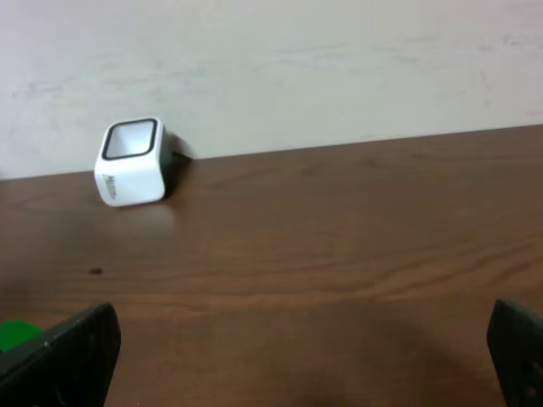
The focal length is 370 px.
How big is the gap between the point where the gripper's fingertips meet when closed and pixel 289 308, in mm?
234

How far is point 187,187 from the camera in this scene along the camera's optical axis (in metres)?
0.56

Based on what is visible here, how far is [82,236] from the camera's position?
0.48m

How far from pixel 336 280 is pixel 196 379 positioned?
0.14 m

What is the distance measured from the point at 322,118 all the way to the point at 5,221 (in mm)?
488

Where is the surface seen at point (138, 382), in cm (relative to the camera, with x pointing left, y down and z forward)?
(9.9, 13.5, 28.3)

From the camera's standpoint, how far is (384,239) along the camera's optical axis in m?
0.38

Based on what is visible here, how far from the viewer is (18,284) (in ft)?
1.36

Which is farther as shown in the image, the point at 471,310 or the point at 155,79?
the point at 155,79

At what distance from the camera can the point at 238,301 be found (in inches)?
13.33

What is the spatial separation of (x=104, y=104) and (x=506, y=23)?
1.973ft

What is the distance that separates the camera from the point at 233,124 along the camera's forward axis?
59.1 centimetres

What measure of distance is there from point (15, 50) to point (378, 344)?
62.6 centimetres

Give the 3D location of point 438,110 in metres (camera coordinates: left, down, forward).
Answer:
(-0.260, -0.146, 0.552)

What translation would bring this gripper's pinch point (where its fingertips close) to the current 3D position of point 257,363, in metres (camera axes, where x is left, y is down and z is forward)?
(0.017, 0.087, 0.185)

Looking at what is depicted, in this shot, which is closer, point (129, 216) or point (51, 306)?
point (51, 306)

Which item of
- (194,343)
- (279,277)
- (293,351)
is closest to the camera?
(293,351)

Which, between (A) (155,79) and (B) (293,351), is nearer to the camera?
(B) (293,351)

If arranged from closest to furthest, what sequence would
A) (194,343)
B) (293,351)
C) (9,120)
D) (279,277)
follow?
(293,351)
(194,343)
(279,277)
(9,120)

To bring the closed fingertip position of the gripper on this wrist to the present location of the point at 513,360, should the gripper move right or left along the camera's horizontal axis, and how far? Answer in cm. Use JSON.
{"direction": "right", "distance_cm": 5.0}

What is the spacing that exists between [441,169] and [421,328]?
280 millimetres

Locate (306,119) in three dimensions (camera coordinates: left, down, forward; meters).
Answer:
(-0.056, -0.133, 0.577)

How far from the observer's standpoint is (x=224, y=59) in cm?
53.8

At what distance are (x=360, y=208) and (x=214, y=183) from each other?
0.738 feet

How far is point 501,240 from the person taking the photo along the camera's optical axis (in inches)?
13.74

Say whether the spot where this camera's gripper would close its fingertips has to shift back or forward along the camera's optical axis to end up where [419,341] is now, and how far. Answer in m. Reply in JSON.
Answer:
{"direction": "forward", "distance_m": 0.175}

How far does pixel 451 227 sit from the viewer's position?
0.38 m
